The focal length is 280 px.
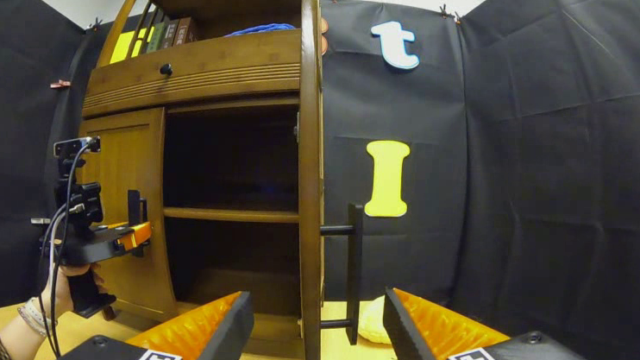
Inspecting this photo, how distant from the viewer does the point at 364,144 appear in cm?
102.7

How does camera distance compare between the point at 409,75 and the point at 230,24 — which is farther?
the point at 409,75

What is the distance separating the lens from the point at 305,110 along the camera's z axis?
0.164m

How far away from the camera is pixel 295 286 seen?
0.748m

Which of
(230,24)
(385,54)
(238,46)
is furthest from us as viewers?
(385,54)

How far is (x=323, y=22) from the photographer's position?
1040 mm

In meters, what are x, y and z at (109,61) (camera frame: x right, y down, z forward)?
(-0.571, -0.360, 0.519)

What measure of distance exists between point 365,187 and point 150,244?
0.773 m

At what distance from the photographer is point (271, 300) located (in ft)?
2.123

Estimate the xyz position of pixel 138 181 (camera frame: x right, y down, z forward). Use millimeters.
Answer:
(-360, 6, 462)

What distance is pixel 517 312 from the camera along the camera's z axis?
657 millimetres

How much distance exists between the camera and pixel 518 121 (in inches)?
29.13

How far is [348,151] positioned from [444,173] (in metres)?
0.406

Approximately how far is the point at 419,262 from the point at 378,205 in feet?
1.103

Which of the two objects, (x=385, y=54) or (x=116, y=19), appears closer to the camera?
(x=116, y=19)

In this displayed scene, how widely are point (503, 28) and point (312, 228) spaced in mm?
1145

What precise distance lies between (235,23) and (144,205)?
0.813 m

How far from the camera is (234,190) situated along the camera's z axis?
81.0 cm

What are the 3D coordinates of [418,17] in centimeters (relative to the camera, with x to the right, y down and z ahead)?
(47.9, -87.7, 104.7)

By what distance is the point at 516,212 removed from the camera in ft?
2.474

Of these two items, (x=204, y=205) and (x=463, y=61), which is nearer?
(x=204, y=205)

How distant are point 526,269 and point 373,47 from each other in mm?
1129

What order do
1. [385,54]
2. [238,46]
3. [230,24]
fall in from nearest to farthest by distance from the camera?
[238,46]
[230,24]
[385,54]
